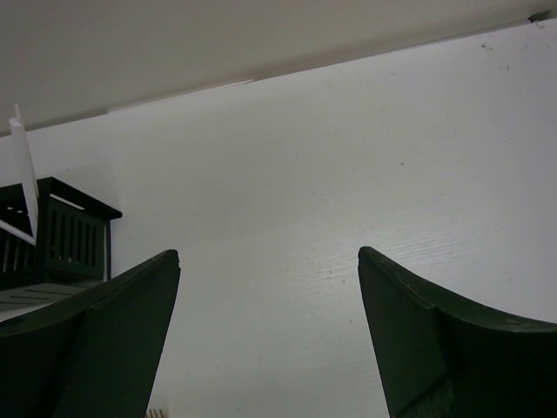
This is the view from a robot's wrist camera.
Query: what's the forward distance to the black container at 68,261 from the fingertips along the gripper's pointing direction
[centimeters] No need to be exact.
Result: 11 centimeters.
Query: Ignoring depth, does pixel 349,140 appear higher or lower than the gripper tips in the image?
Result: Higher.
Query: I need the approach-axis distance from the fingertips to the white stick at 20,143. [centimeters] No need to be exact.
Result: 14 centimeters.
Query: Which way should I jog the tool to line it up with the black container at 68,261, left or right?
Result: Left.
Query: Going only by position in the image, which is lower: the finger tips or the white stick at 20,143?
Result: The finger tips.
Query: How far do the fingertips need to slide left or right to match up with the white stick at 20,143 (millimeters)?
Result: Left: 208 millimeters.
